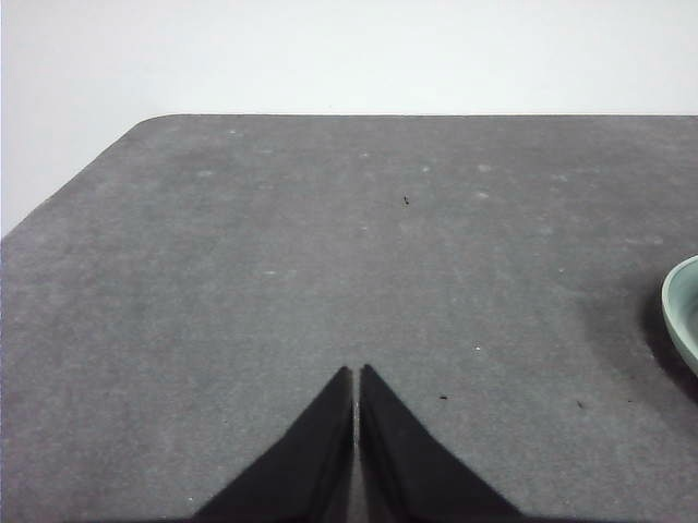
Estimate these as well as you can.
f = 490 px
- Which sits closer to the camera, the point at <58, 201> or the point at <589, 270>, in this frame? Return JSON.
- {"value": "point at <589, 270>"}
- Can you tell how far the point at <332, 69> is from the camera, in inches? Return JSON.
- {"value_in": 26.3}
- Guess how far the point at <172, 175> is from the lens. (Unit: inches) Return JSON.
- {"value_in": 20.4}
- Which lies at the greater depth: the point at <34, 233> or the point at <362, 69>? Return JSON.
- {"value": "point at <362, 69>"}
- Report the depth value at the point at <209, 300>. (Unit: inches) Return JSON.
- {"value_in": 13.4}
